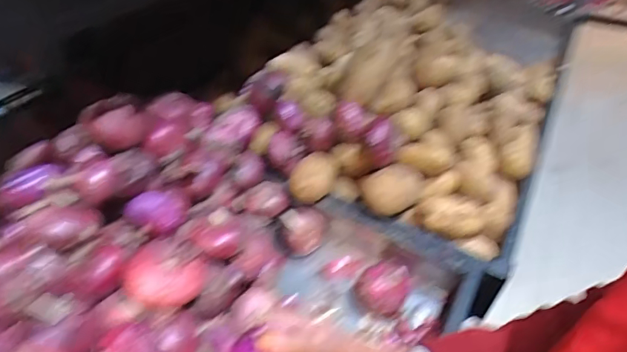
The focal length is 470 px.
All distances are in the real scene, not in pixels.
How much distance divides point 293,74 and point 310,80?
1.70 inches

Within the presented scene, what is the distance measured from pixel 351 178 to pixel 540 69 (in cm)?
105.9

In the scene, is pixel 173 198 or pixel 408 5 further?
pixel 408 5

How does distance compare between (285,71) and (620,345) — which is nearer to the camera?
(620,345)

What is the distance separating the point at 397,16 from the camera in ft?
5.013

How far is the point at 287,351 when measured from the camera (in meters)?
0.335

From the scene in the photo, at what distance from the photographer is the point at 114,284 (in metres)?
0.575

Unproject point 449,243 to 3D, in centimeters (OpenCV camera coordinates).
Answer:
(22.7, 11.3, 78.4)

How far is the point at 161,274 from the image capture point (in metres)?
0.546

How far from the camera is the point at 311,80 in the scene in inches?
40.71

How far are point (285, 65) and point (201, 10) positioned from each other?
0.253 metres

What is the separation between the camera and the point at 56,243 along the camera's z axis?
573 mm

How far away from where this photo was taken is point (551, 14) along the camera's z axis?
72.14 inches

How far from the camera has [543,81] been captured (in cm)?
124.6

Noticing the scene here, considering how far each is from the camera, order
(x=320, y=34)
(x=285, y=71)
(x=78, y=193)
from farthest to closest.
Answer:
(x=320, y=34)
(x=285, y=71)
(x=78, y=193)

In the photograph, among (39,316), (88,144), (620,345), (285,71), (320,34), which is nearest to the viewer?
(620,345)

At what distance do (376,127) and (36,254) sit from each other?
0.534 meters

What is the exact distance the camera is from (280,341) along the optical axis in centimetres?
33.8

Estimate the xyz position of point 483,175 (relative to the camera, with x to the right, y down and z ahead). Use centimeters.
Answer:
(30.8, -0.1, 84.9)

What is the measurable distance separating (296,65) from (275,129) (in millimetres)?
265

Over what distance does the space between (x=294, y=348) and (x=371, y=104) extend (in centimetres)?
65.2

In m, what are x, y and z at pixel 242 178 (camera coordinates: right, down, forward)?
(-0.121, 0.005, 0.800)

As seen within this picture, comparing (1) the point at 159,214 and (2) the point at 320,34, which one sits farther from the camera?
(2) the point at 320,34
